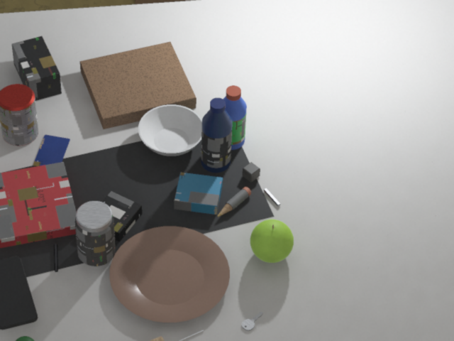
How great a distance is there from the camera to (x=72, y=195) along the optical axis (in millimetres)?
2733

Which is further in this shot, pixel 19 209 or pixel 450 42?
pixel 450 42

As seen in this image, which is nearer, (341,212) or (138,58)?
(341,212)

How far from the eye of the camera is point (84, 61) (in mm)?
2969

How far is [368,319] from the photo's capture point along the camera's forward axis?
2593 mm

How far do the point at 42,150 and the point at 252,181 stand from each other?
0.43 meters

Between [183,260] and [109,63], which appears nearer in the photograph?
[183,260]

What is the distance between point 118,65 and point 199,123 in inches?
9.34

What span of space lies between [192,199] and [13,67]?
0.54m

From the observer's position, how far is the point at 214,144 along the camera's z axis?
2754 millimetres

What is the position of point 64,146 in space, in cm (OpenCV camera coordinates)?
(-32.7, -4.8, 285.0)

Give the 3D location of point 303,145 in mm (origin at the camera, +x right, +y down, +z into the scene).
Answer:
(155, -51, 2873)

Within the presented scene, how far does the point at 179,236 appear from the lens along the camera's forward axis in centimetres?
269.1

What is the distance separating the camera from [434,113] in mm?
2942

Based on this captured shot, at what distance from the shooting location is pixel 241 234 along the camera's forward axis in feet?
8.91

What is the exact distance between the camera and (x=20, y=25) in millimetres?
3081

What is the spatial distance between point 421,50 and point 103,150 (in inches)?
29.10
